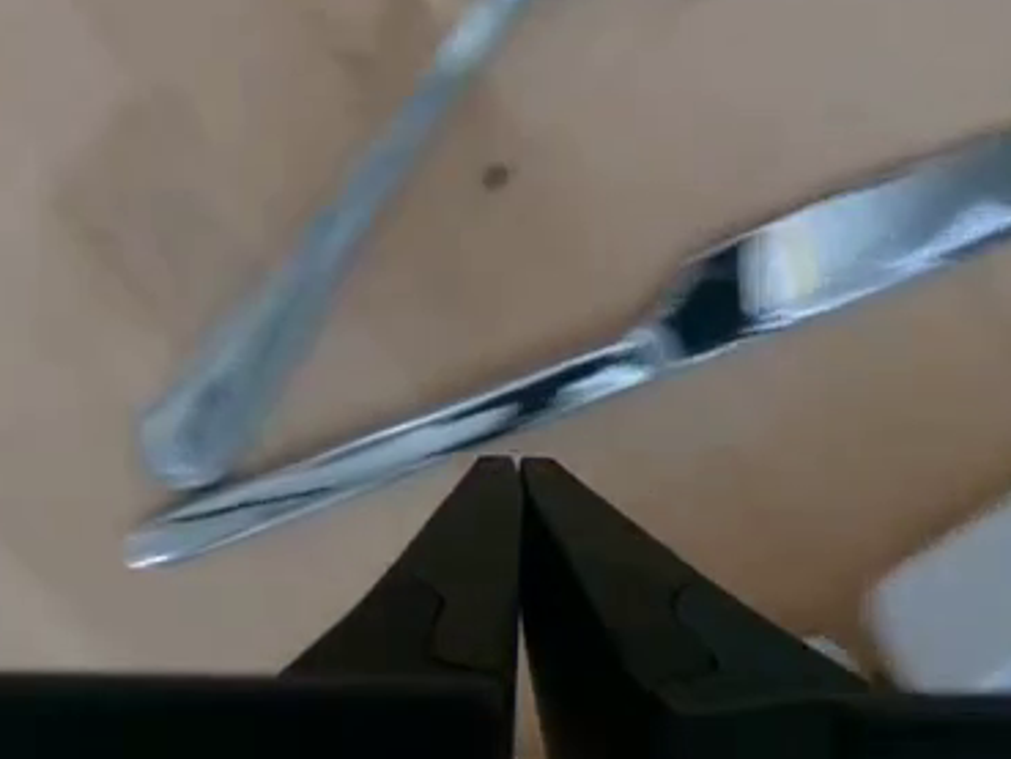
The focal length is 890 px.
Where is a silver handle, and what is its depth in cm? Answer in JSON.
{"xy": [231, 513], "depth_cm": 18.0}
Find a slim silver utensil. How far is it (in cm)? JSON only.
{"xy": [982, 193], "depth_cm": 15.5}
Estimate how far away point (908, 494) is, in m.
0.17
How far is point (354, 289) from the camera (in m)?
0.17
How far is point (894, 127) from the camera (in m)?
0.15
